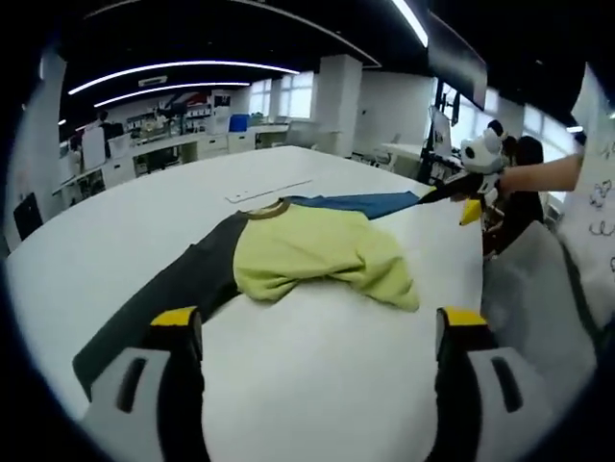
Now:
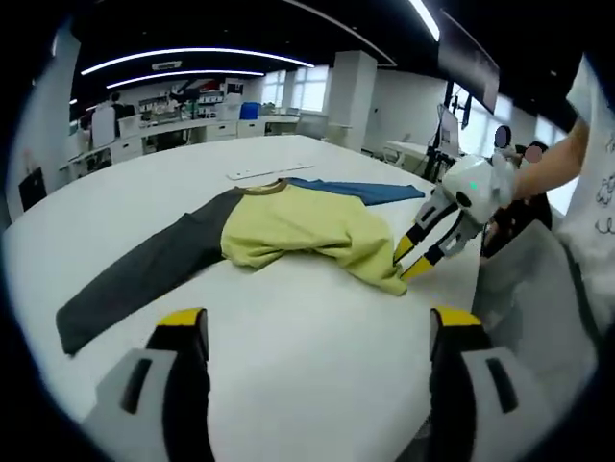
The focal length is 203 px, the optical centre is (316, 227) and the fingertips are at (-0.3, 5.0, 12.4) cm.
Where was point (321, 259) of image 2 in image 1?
[336, 284]
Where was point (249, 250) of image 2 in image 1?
[263, 282]
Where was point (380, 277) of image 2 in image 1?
[395, 294]
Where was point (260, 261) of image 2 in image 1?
[277, 293]
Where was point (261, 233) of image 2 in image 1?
[273, 262]
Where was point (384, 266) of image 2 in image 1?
[399, 283]
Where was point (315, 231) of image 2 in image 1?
[327, 255]
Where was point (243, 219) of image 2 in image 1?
[252, 248]
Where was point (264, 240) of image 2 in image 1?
[277, 269]
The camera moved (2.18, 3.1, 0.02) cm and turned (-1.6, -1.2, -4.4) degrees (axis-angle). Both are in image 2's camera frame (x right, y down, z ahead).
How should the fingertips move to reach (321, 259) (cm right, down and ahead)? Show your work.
In image 1: (336, 284)
Lens distortion: small
Corrected for the turn = (336, 284) rotated by (1.6, 1.2, 4.4) degrees = (336, 280)
Disparity in y = 280 − 259 = 21 px
Pixels from centre = 280 − 227 = 53 px
Depth = (focal length × move down − pixels from centre × move ahead) / disparity = (203 × 3.1 − 53 × 0.02) / 21 = (629.3 − 1.06) / 21 = 628.24 / 21 = 29.9 cm
Right of the camera = (x − centre x) × depth / focal length = (321 − 316) × 29.9 / 203 = 0.7 cm
Down from the camera = (y − centre y) × depth / focal length = (259 − 227) × 29.9 / 203 = 4.7 cm
From the fingertips = (right, down, depth) − fingertips = (0.7, 4.7, 29.9) − (-0.3, 5.0, 12.4) = (1.0, -0.3, 17.5) cm
Is that point where the fingertips would close? no
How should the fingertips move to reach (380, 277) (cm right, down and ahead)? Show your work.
In image 1: (395, 294)
Lens distortion: too large to triangulate
Depth by eye ≈ 25.3 cm
Right of the camera ≈ 8.4 cm
Down from the camera ≈ 6.7 cm
From the fingertips = (right, down, depth) − fingertips = (8.4, 6.7, 25.3) − (-0.3, 5.0, 12.4) = (8.7, 1.7, 12.9) cm
Is that point where the fingertips would close? no
